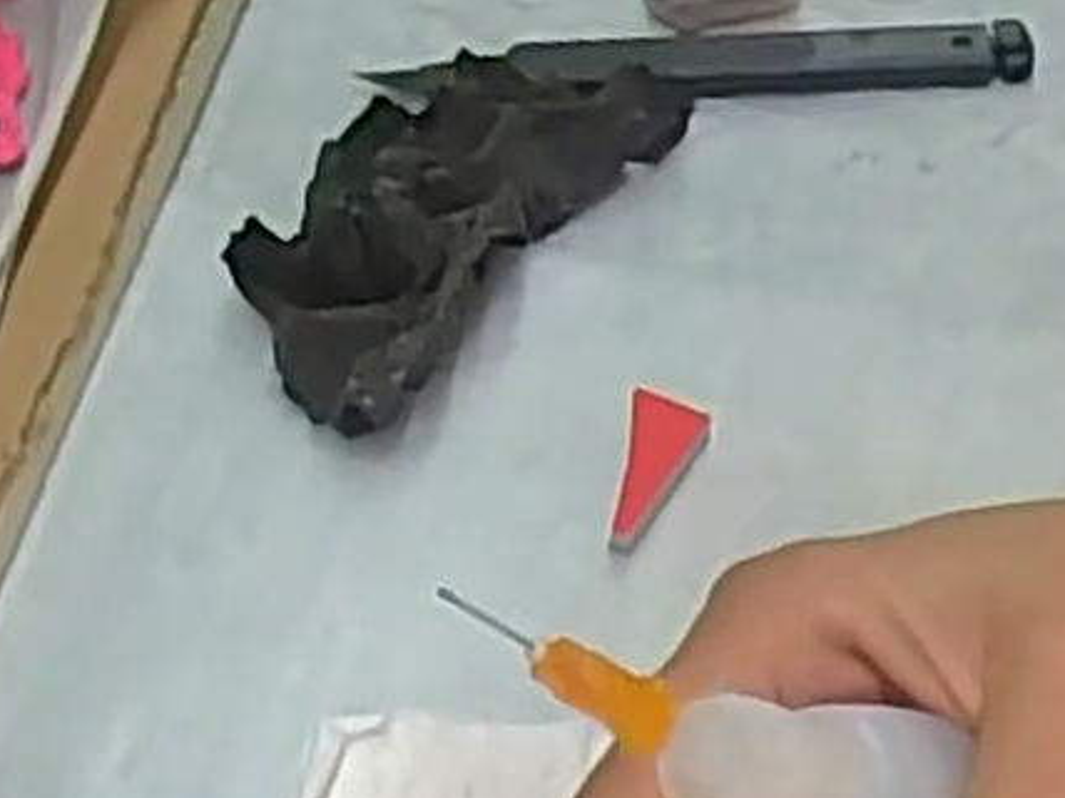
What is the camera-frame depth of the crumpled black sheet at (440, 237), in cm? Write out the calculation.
Edge pixels: (302, 415), (647, 73)
Real span across the view ≈ 10.2 cm
Apparent span = √((647 − 302)² + (415 − 73)²) = 486 px
Focal length ≈ 1810 px
Depth = focal length × real span ÷ apparent span = 1810 × 10.2 ÷ 486 = 38.0 cm
